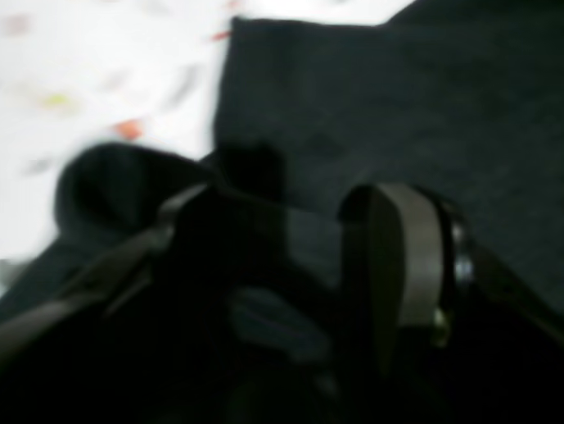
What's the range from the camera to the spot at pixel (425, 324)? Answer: ~0.082 m
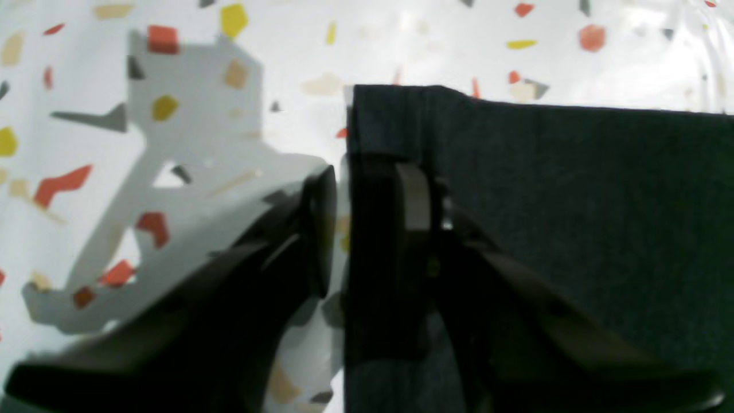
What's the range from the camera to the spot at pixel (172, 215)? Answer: ~0.107 m
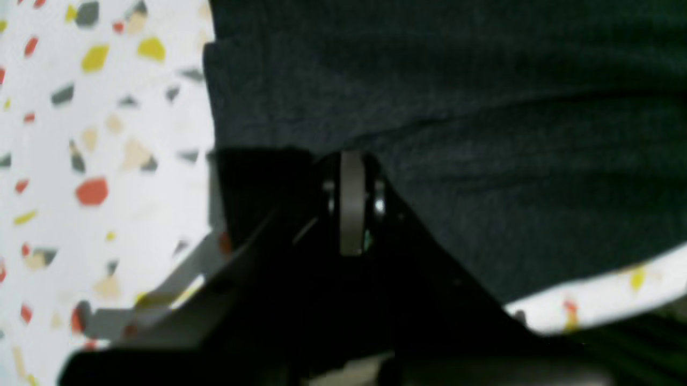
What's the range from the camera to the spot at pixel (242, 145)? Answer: ~0.123 m
